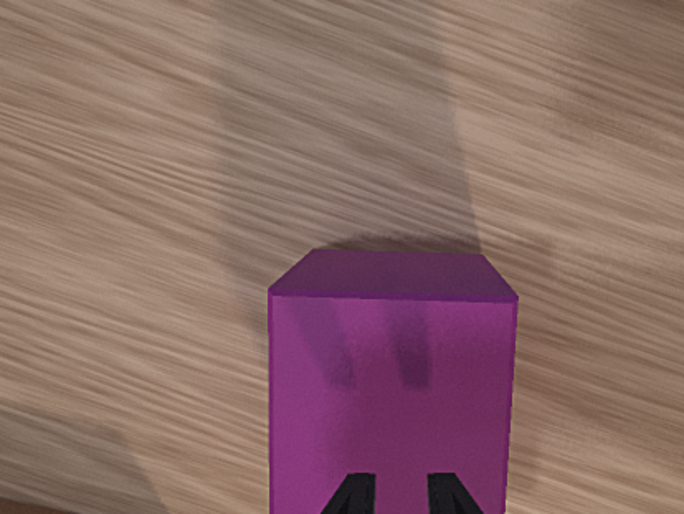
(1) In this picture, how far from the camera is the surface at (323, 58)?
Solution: 19.8 cm.
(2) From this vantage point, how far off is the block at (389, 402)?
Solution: 13.8 cm.
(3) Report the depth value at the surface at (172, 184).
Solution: 20.8 cm.
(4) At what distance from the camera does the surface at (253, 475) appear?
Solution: 21.8 cm.
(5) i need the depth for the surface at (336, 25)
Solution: 19.7 cm.
